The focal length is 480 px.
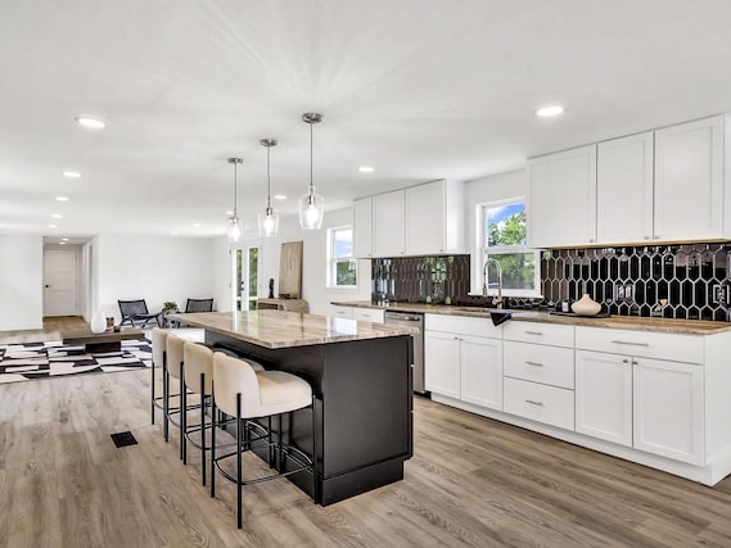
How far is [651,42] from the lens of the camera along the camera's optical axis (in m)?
2.08

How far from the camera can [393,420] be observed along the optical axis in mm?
2935

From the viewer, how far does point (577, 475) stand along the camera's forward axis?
3.01 m

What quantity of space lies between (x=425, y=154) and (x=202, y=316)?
2277 millimetres

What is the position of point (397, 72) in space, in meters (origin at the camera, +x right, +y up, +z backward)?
(0.16, 1.00, -2.38)

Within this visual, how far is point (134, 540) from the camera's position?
7.38 ft

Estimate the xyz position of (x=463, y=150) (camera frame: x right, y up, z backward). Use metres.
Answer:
(0.78, 0.99, -3.85)

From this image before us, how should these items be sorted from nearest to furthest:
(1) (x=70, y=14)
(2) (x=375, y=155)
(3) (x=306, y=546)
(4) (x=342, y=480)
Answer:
(1) (x=70, y=14) → (3) (x=306, y=546) → (4) (x=342, y=480) → (2) (x=375, y=155)

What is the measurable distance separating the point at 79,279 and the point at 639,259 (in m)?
14.8

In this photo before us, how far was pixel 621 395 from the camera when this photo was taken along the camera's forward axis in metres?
3.21

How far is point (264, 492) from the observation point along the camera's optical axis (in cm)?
278

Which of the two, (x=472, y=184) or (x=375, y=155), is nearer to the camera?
(x=375, y=155)

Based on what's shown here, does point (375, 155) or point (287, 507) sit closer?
point (287, 507)

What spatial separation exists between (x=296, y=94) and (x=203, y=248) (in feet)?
35.5

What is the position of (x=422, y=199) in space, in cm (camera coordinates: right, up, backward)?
(61, 80, -518)

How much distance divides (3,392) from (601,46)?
20.1 feet

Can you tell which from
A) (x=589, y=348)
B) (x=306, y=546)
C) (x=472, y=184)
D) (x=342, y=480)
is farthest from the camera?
(x=472, y=184)

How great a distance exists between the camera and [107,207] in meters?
6.89

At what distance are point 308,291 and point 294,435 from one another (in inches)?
197

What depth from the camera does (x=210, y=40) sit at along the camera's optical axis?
2.05 m

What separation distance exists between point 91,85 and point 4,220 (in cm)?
725

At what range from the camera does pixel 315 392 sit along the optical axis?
2697mm

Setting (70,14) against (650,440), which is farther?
(650,440)
